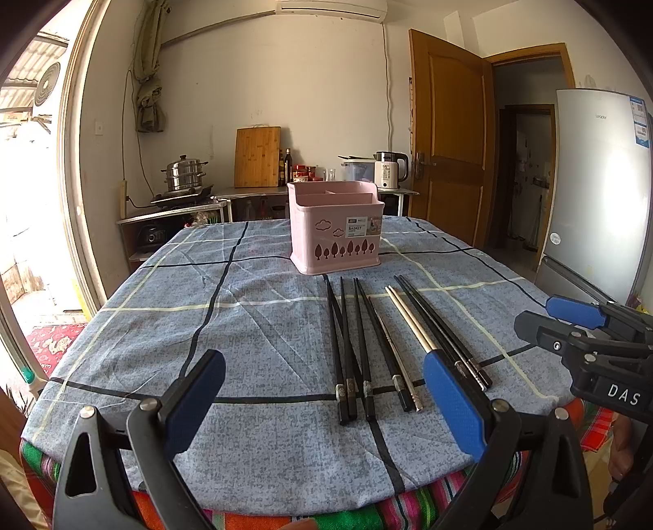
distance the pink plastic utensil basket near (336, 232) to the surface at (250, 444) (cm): 32
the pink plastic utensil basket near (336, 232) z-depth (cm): 39
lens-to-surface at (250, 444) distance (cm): 15
